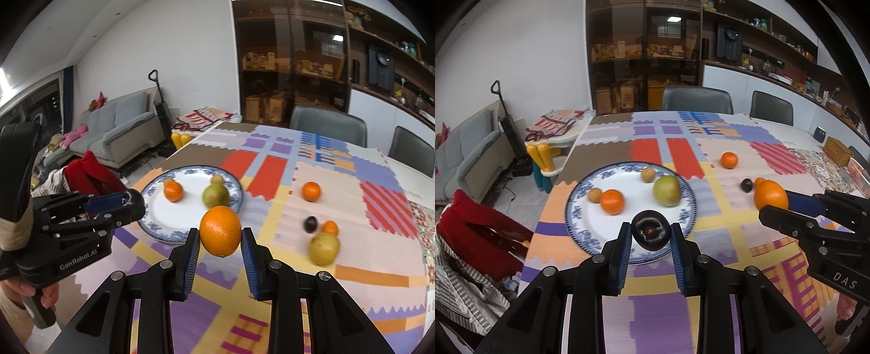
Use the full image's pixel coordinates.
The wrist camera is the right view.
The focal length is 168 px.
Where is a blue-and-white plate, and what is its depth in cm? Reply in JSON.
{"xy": [578, 196], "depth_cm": 27.8}
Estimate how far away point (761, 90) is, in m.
1.00
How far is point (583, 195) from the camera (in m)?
0.28
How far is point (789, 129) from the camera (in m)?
0.65
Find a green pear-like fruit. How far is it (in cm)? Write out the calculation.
Location: (667, 190)
Edge pixels: (664, 175), (668, 207)
Size in the image = √((668 − 664)² + (207 − 175)²) = 32 px
Physical size ≈ 4.9 cm
Distance = focal length × physical size / size in the image = 168 × 4.9 / 32 = 25.7 cm
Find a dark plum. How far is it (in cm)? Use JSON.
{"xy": [651, 233], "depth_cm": 11.0}
